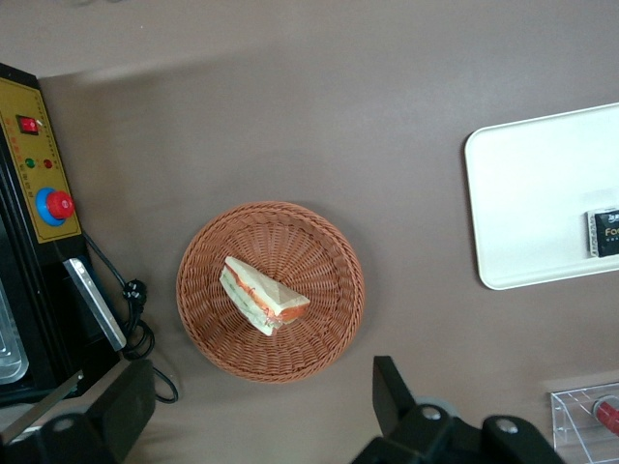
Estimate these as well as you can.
The physical length of the sandwich comes to roughly 13.6 cm.
The true width of the sandwich is 7.2 cm.
distance from the reddish-brown wicker basket seen at (291, 244) to the sandwich seen at (272, 304) is roughly 12.7 cm
Measured across, the reddish-brown wicker basket comes to 29.1 cm.
Out of the sandwich and the reddish-brown wicker basket, closest to the camera is the sandwich.
